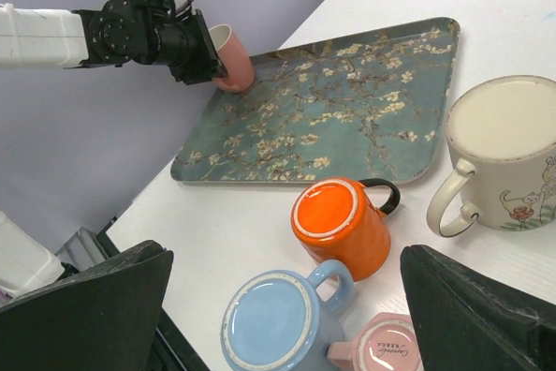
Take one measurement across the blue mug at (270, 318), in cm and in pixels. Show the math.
Physical size ≈ 11.4 cm
Endpoints: (225, 310), (342, 331)
Size in pixels = √((342 − 225)² + (331 − 310)²) = 119 px
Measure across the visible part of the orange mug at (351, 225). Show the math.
Physical size ≈ 10.6 cm
Endpoints: (291, 214), (388, 233)
Size in pixels = √((388 − 291)² + (233 − 214)²) = 99 px
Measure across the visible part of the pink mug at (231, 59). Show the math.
Physical size ≈ 11.3 cm
Endpoints: (229, 26), (234, 92)
Size in pixels = √((234 − 229)² + (92 − 26)²) = 66 px
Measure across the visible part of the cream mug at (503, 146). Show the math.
Physical size ≈ 14.3 cm
Endpoints: (499, 229), (507, 76)
Size in pixels = √((507 − 499)² + (229 − 76)²) = 153 px
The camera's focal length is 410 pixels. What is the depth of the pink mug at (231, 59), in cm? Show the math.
Depth = focal length × physical size ÷ size in pixels = 410 × 11.3 ÷ 66 = 70.2 cm
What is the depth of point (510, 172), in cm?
32.7
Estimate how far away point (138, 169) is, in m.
0.775
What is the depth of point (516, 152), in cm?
31.9
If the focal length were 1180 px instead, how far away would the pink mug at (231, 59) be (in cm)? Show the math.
Depth = focal length × physical size ÷ size in pixels = 1180 × 11.3 ÷ 66 = 202.0 cm
